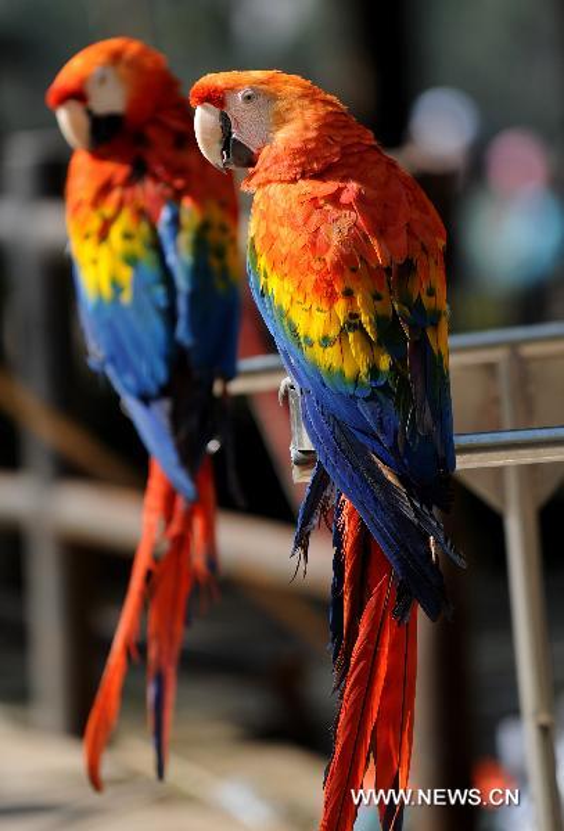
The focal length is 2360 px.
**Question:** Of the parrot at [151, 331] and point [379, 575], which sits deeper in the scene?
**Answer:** The parrot at [151, 331]

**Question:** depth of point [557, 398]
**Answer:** Around 227 centimetres

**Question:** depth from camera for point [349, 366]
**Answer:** Around 202 centimetres

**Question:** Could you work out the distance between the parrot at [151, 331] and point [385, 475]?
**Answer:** Around 56 centimetres

